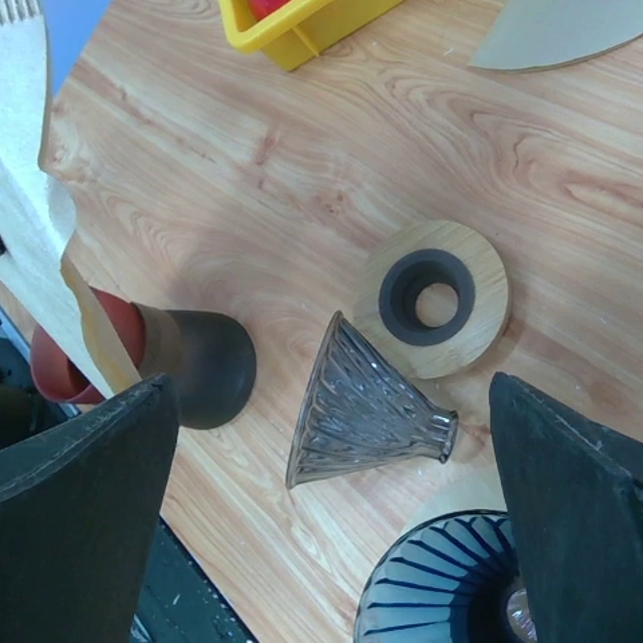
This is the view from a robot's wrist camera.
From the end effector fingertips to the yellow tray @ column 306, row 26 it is 37 cm.
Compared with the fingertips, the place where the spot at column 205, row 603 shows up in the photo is lower.
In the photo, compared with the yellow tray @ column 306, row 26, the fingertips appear lower.
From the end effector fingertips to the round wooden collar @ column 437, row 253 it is 22 cm.
